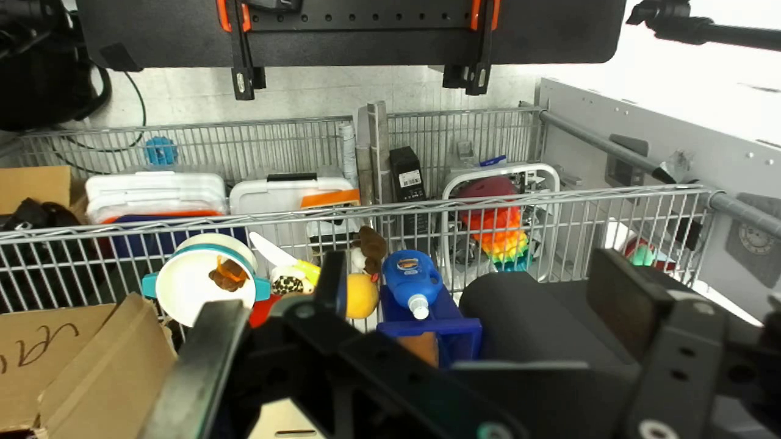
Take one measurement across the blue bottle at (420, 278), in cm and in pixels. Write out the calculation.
Physical size ≈ 6.9 cm
Opposite edges: (393, 294), (436, 270)
Apparent size = √((436 − 393)² + (294 − 270)²) = 49 px
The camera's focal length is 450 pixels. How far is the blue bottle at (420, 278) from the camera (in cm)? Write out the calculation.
Distance from the camera = focal length × physical size ÷ apparent size = 450 × 6.9 ÷ 49 = 63.4 cm
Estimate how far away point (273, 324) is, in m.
0.116
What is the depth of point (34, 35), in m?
0.919
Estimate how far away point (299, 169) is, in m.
1.256
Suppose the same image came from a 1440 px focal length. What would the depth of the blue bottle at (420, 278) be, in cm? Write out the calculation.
Distance from the camera = focal length × physical size ÷ apparent size = 1440 × 6.9 ÷ 49 = 202.8 cm
